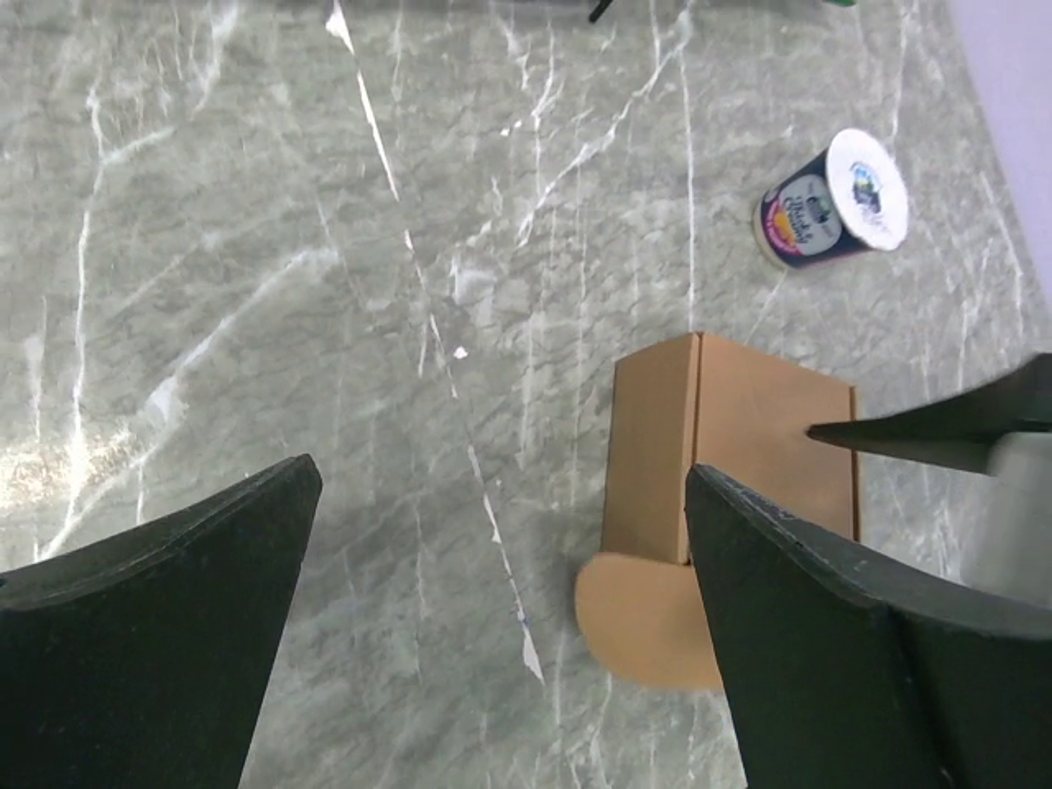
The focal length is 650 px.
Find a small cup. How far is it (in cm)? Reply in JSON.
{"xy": [842, 206], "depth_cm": 34.8}
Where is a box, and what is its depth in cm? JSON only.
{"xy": [699, 398], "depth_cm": 27.8}
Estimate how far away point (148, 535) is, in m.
0.095
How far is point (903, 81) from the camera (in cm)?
53.3
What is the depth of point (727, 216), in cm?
39.9
